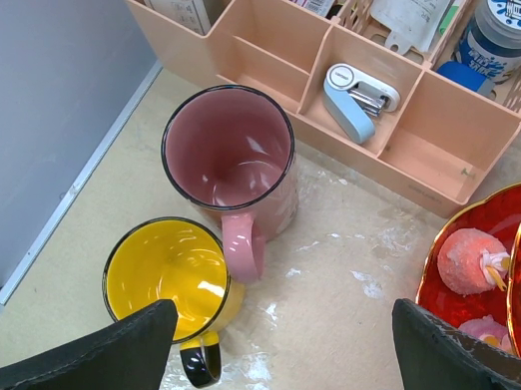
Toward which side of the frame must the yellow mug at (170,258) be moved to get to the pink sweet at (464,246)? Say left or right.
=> right
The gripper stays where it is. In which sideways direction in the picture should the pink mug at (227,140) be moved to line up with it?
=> right
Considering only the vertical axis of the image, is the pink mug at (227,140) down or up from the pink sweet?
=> up
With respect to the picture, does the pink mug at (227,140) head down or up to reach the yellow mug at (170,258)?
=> down
